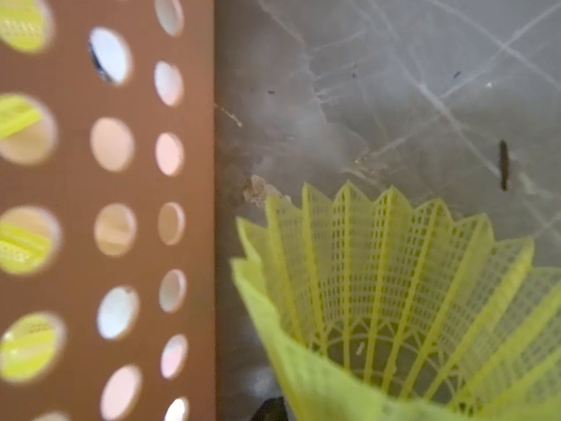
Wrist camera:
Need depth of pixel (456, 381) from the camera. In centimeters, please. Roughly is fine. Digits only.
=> 8
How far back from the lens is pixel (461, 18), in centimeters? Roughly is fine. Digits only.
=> 8
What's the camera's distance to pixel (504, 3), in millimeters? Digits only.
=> 79
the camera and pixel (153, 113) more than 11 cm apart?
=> No
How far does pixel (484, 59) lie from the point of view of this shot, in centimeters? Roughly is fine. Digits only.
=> 8
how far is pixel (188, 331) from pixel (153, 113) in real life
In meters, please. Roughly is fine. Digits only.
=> 0.05
